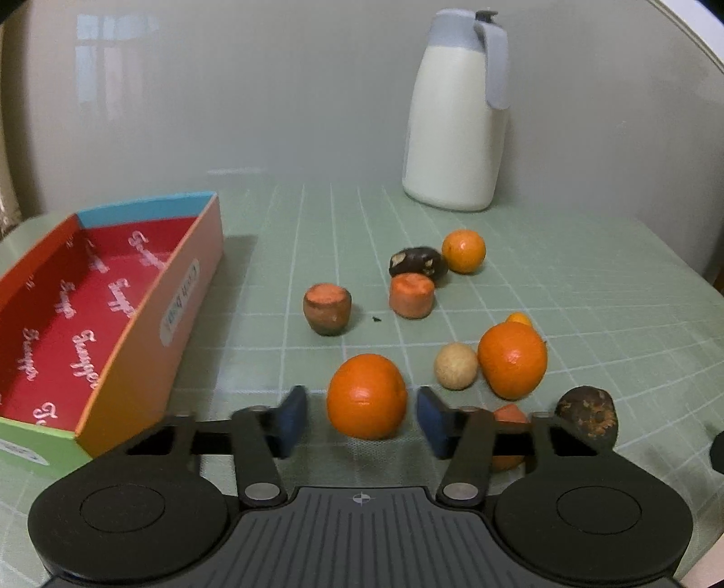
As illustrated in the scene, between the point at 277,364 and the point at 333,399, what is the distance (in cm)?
6.5

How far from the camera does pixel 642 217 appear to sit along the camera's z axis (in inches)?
21.10

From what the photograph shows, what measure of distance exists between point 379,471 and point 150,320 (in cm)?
13.0

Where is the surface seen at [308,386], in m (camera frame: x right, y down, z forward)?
(-0.028, 0.040, 0.177)

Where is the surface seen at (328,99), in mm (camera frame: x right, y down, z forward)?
(-46, -303, 410)

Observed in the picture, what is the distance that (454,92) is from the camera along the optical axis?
1.015ft

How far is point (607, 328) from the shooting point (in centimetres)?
23.3

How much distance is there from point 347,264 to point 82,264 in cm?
26.5

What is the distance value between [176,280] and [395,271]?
15.1 cm

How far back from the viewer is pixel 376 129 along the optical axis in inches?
17.38

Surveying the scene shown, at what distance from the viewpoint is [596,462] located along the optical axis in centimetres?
6.1

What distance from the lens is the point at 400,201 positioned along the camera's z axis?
0.413 metres

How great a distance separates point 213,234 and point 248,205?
0.149m

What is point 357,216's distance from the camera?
0.363m

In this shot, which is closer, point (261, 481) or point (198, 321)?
point (261, 481)

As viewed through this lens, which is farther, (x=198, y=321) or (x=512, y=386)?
(x=198, y=321)

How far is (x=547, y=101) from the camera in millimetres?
409

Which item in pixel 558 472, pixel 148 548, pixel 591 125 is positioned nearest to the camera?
pixel 148 548

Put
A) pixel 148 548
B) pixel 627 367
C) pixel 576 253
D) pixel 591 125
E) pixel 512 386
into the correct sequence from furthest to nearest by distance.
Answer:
1. pixel 591 125
2. pixel 576 253
3. pixel 627 367
4. pixel 512 386
5. pixel 148 548

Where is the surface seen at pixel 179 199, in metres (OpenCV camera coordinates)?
(-0.154, -0.097, 0.248)

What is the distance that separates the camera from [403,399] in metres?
0.139

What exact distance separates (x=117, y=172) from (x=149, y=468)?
0.585m

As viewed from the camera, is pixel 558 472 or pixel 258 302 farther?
pixel 258 302
